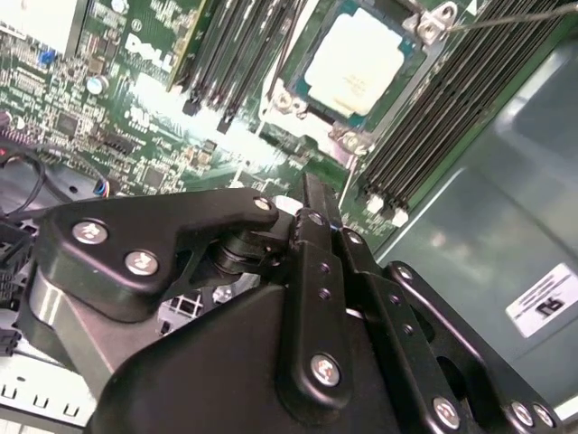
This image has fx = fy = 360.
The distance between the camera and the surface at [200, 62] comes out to 19.6 centimeters.
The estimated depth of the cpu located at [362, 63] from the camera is 19.2 centimeters.
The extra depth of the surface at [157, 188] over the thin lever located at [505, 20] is 9.2 centimeters.
